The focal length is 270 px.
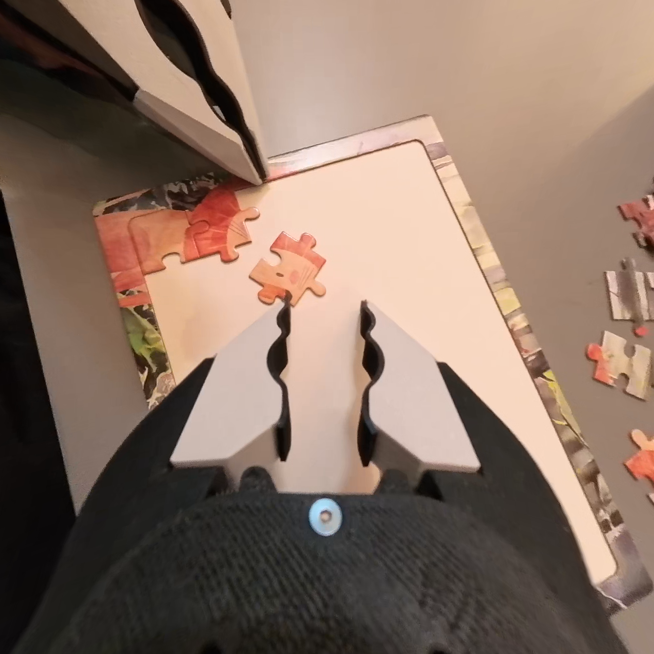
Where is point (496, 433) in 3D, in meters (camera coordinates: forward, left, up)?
(0.070, -0.043, -0.027)

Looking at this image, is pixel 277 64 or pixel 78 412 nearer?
pixel 78 412

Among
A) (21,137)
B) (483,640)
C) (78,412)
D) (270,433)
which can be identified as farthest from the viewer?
(21,137)

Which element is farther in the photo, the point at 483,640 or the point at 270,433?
the point at 270,433

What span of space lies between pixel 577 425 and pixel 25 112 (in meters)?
0.37

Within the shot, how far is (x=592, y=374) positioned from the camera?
16.4 cm

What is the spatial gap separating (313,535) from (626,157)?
0.977 feet

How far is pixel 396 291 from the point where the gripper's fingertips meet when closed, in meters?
0.04

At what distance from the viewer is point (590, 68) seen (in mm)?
201

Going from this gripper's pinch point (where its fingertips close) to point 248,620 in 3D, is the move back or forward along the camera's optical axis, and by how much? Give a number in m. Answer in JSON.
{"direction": "back", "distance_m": 0.114}

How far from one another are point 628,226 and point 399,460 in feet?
0.78

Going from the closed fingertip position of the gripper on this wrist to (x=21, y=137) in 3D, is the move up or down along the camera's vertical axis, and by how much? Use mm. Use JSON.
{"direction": "up", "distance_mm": 97}

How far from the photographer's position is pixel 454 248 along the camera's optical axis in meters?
0.17

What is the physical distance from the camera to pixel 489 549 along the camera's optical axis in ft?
0.15

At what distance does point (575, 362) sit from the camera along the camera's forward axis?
6.49 inches

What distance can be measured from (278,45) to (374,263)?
16.5 centimetres

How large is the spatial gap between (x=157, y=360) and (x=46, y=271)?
79 millimetres

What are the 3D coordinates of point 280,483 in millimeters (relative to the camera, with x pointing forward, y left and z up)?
(142, 24, -81)

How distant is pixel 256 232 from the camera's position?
0.537ft

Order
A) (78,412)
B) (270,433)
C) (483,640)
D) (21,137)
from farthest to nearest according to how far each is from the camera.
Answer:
(21,137) > (78,412) > (270,433) > (483,640)

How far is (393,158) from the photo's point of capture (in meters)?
0.18

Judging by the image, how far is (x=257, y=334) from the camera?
10.5cm

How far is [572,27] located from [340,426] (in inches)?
13.18

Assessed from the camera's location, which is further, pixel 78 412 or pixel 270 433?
pixel 78 412

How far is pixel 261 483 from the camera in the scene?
58 millimetres

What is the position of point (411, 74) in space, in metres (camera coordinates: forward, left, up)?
(0.189, -0.058, 0.174)

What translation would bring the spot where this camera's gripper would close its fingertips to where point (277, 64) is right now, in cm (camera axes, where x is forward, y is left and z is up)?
(3.0, 3.3, 16.0)
